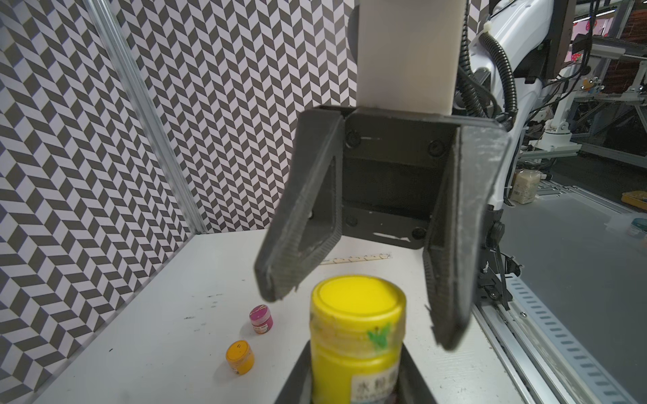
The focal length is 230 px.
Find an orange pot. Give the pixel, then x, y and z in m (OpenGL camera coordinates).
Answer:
[240,356], at (-0.156, -0.195, -0.339)

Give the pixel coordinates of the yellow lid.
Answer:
[358, 297]

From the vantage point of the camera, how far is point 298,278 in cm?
8.4

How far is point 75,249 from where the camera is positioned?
42.4 centimetres

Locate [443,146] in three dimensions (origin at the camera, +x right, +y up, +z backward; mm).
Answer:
(44, 30, -100)

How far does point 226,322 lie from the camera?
434mm

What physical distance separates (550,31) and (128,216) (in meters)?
0.843

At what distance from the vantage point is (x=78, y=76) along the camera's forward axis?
453 millimetres

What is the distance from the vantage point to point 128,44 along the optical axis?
21.27 inches

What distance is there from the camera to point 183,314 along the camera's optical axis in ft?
1.511

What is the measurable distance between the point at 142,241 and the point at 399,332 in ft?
2.330

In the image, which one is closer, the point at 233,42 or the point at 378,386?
the point at 378,386

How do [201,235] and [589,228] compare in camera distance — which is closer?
[589,228]

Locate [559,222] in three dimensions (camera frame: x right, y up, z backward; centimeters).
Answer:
(58.1, -0.9, -60.8)

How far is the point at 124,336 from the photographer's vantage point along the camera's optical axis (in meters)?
0.432

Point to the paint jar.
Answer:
(352, 371)

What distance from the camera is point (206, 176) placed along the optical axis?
27.28 inches

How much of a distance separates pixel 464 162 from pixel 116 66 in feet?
2.580

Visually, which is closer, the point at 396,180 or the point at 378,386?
the point at 378,386

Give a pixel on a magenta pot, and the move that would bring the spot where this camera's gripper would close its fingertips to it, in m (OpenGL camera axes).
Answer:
(260,317), offset (-0.147, -0.114, -0.301)

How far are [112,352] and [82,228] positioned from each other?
0.749ft
